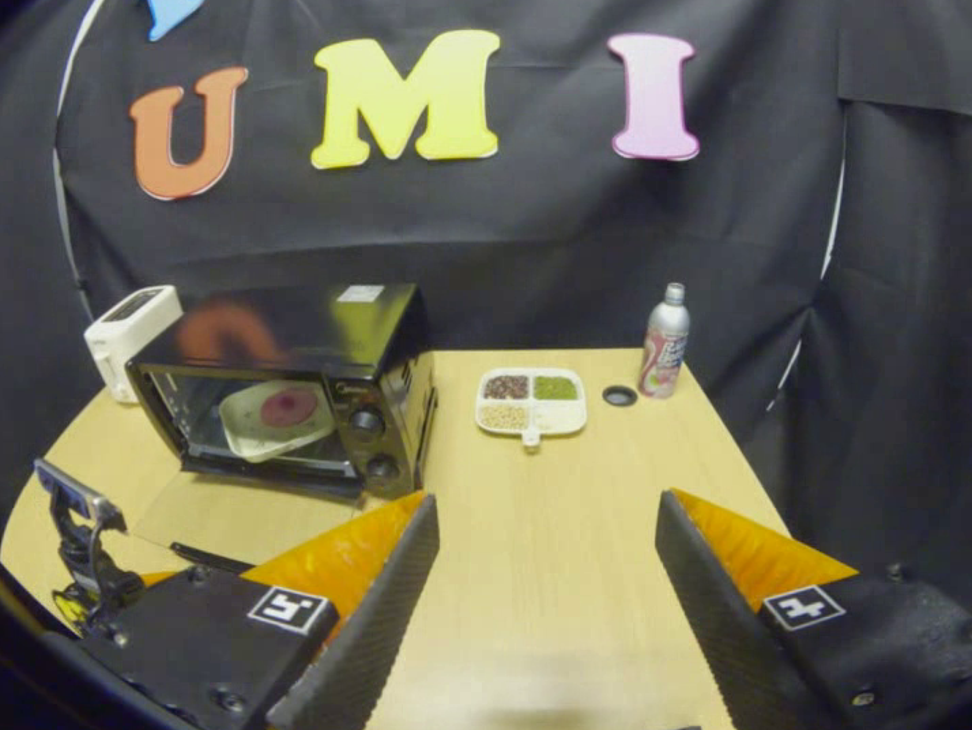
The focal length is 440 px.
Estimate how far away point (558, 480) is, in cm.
48.8
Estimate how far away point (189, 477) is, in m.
0.419
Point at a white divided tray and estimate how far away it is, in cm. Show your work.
Pixel: (527, 416)
Opposite edges: (475, 408), (584, 408)
Apparent size = 584 - 475 = 109 px
Physical size ≈ 15.2 cm
Distance from the camera = focal length * physical size / apparent size = 440 * 15.2 / 109 = 61.4 cm
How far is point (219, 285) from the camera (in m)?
0.725
